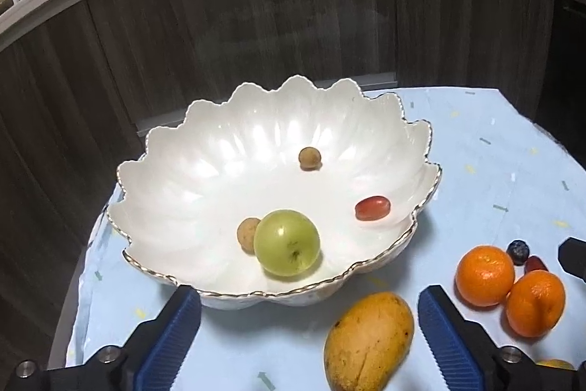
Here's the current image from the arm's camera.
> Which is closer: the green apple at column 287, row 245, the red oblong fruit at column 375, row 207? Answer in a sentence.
The green apple at column 287, row 245 and the red oblong fruit at column 375, row 207 differ in depth, and the closer of them is the green apple.
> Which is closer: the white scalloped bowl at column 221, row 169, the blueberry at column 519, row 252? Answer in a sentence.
The white scalloped bowl at column 221, row 169 and the blueberry at column 519, row 252 differ in depth, and the closer of them is the blueberry.
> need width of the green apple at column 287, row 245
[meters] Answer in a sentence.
The physical width of the green apple at column 287, row 245 comes out to 0.047 meters.
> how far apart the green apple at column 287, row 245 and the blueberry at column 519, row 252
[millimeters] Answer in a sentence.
Between the green apple at column 287, row 245 and the blueberry at column 519, row 252, the distance is 185 millimeters.
